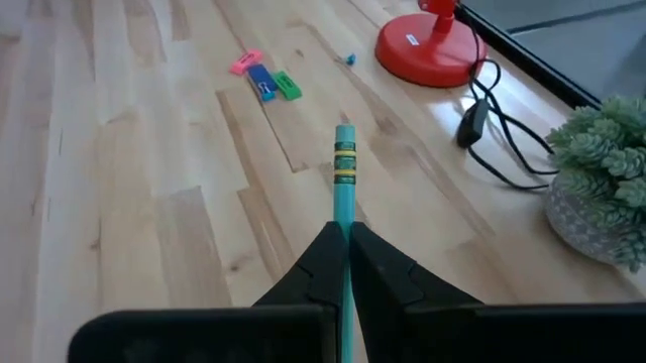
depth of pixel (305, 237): 0.28 m
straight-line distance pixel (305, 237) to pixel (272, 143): 0.12 m
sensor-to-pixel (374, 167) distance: 0.33 m
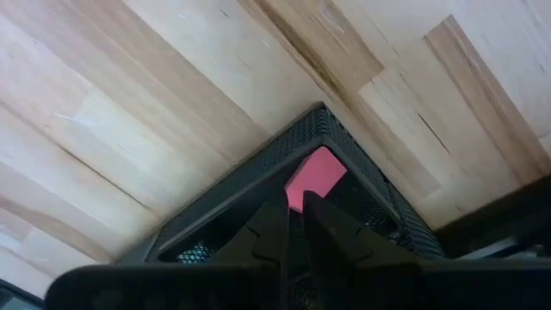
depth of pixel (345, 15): 0.11 m
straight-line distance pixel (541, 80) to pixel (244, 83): 0.12 m
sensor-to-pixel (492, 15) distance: 0.10 m
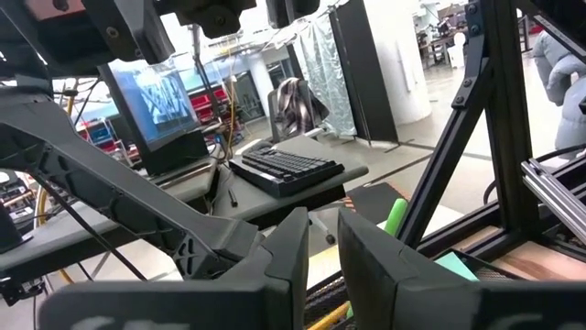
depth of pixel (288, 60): 4.30 m
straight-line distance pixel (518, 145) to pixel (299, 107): 1.90 m
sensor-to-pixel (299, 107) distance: 2.18 m
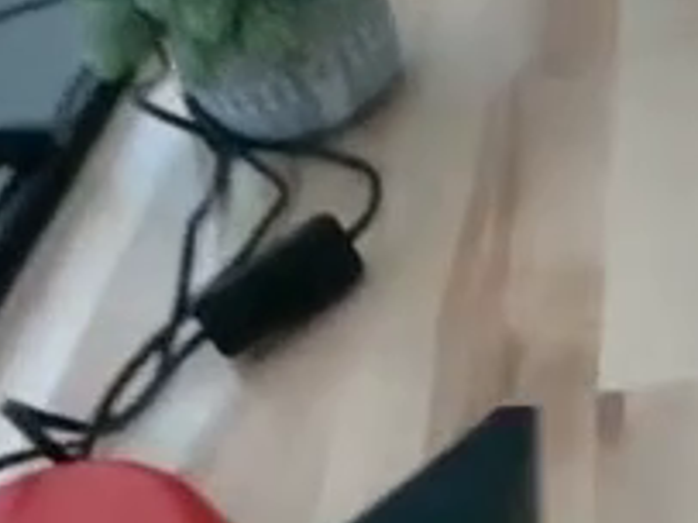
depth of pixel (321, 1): 0.44 m
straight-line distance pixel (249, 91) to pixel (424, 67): 0.09 m
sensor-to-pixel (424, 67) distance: 0.51 m
